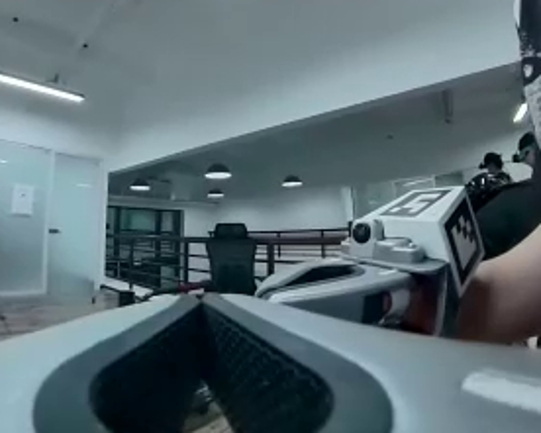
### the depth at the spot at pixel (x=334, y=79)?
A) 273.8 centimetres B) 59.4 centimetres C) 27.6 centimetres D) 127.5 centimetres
A

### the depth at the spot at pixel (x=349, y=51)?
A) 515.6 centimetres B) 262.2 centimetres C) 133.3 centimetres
B

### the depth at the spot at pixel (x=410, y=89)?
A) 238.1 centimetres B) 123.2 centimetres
A

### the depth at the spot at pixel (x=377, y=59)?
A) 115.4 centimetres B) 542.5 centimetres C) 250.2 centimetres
C

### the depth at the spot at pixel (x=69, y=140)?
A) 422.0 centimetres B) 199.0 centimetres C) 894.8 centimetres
A

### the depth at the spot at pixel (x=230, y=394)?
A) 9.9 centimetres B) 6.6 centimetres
A

